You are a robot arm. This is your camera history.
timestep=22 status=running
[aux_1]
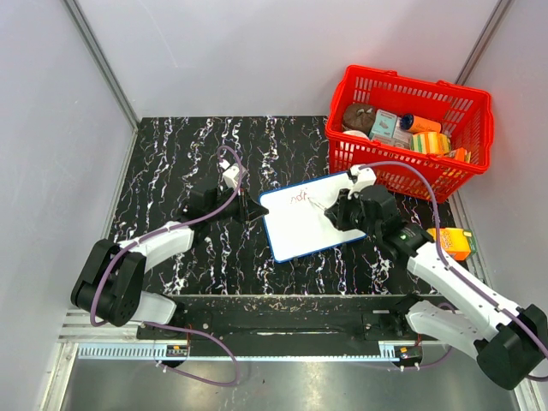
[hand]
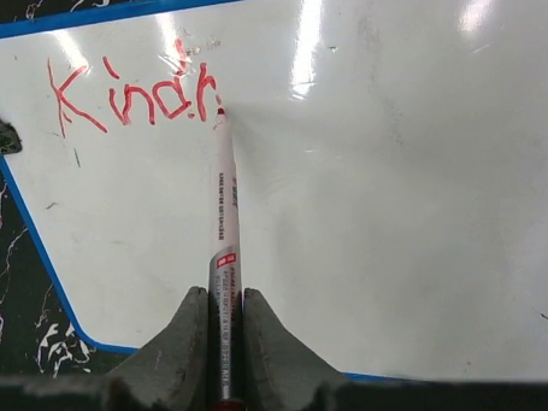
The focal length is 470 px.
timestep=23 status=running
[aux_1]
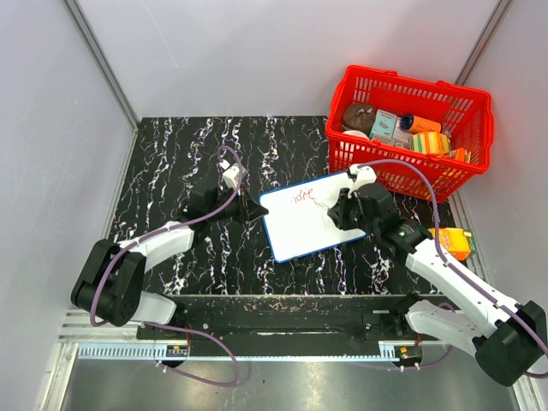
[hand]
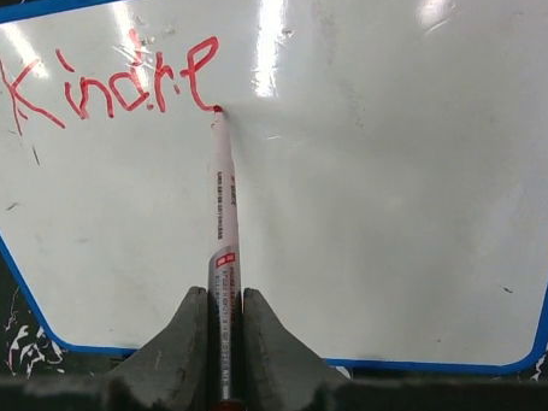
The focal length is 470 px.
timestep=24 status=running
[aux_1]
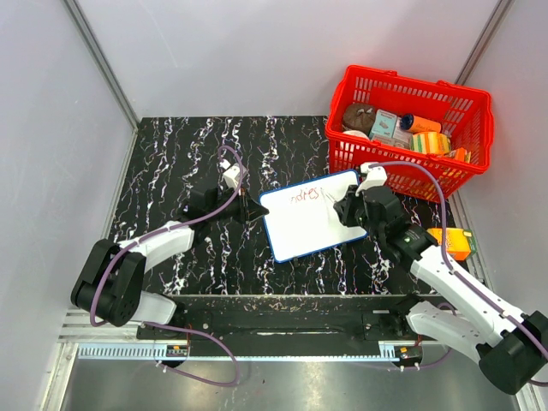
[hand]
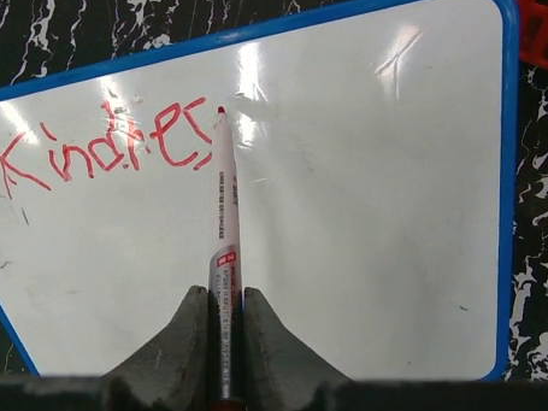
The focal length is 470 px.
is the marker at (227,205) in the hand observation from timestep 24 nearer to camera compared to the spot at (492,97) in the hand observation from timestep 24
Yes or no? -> Yes.
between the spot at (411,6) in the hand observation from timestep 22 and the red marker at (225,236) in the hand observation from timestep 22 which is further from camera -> The spot at (411,6) in the hand observation from timestep 22, by depth.
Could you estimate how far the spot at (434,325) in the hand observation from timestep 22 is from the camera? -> The spot at (434,325) in the hand observation from timestep 22 sits about 250 mm away.
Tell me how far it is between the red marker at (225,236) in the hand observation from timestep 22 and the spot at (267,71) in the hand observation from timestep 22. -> Approximately 87 mm.
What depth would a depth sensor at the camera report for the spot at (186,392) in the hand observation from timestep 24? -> The spot at (186,392) in the hand observation from timestep 24 sits about 69 mm away.
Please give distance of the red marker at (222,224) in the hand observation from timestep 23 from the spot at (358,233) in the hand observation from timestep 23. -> The distance is about 91 mm.
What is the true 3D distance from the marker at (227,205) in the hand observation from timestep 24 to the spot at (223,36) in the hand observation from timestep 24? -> Roughly 82 mm in a straight line.
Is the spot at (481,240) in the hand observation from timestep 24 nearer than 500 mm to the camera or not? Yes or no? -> Yes.
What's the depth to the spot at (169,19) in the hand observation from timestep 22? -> 205 mm, roughly.
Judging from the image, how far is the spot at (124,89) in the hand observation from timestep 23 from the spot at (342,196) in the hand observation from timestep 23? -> Around 106 mm, point to point.
